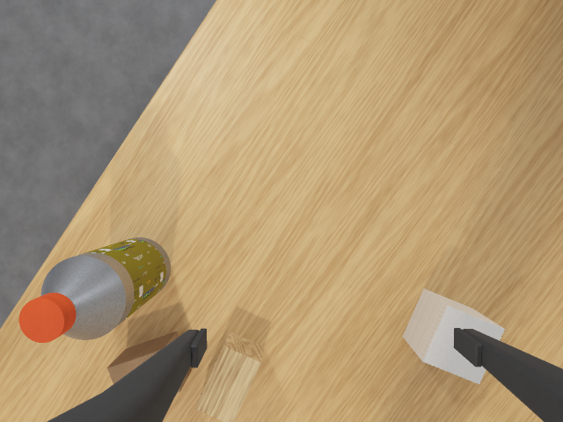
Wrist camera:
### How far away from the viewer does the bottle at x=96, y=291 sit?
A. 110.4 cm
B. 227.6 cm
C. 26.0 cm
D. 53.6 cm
C

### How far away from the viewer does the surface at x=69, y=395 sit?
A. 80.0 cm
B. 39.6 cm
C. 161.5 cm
B

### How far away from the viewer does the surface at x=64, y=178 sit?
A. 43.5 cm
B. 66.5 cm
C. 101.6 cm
C

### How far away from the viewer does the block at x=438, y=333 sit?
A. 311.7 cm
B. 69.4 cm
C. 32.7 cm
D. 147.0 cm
C

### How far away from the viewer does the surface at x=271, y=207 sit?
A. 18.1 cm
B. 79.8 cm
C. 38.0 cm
C

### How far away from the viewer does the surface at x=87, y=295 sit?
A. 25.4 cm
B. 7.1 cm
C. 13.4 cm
A

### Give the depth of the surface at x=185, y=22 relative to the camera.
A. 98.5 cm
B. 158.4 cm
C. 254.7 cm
A

